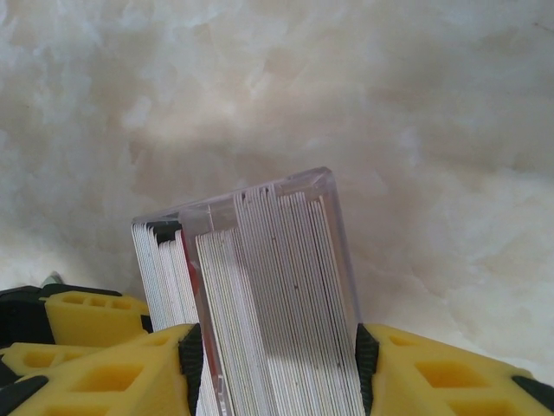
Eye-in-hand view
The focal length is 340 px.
Input: distance camera the spot at [9, 116]
Output: About 25.0 centimetres
Input: What's the distance between the spot at [126, 178] and the spot at [41, 206]?
Output: About 8.2 centimetres
Input: How far does the camera sit from the spot at [183, 180]?
Output: About 20.0 centimetres
Input: Can you tell me whether the spot at [14, 269] or the spot at [126, 178] is closer to the camera?
Output: The spot at [126, 178]
Input: i need the depth for the spot at [489, 188]
Output: About 14.6 centimetres
Input: Say how far the spot at [9, 116] is from the spot at [512, 223].
Output: About 32.6 centimetres
Input: How much further from the lens than the spot at [512, 223] is the spot at [41, 206]?
Output: About 10.1 centimetres
Input: Please give distance of the spot at [183, 180] from the spot at [14, 269].
Output: About 17.2 centimetres
